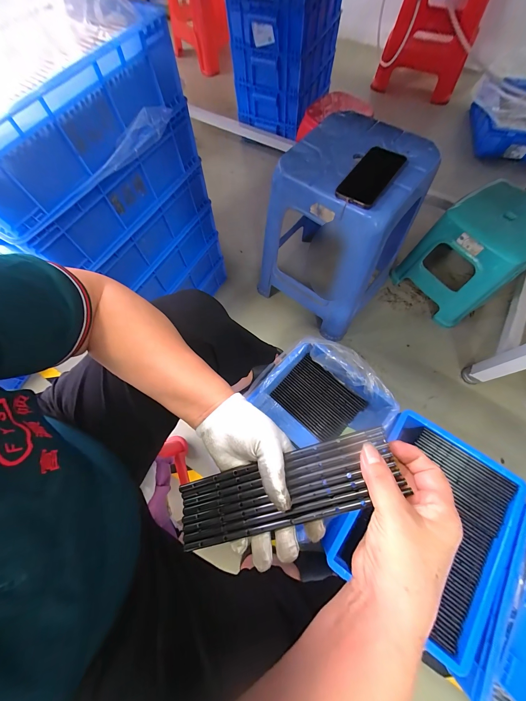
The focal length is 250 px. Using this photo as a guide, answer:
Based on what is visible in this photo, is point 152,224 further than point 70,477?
Yes

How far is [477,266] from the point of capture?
2.188 ft

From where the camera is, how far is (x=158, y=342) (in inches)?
11.10

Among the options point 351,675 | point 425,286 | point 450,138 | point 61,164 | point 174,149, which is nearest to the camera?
point 351,675

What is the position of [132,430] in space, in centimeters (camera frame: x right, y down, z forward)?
(-18.9, 11.5, 36.1)

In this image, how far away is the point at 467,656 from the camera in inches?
19.37

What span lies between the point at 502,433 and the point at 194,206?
3.428 feet

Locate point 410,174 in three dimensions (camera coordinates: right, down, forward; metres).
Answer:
(0.295, -0.353, 0.500)

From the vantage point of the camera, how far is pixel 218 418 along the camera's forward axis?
25.8cm

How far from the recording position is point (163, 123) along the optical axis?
17.20 inches

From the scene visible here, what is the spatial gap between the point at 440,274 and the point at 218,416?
3.517ft

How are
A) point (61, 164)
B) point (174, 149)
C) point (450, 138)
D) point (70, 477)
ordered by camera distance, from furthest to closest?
1. point (450, 138)
2. point (174, 149)
3. point (61, 164)
4. point (70, 477)

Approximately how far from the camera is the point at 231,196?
1025mm

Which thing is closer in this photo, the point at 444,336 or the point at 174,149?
the point at 174,149

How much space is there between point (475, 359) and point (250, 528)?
0.898 metres

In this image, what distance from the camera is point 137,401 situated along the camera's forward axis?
0.364m

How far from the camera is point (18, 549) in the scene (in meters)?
0.150

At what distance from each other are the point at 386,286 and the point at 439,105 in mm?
1091

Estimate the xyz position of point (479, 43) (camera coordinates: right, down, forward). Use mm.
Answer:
(1080, -1529, 1243)

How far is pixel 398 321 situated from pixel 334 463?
0.770 metres

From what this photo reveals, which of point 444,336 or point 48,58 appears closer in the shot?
point 48,58

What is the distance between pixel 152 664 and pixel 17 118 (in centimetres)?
62.7

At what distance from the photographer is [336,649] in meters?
0.173
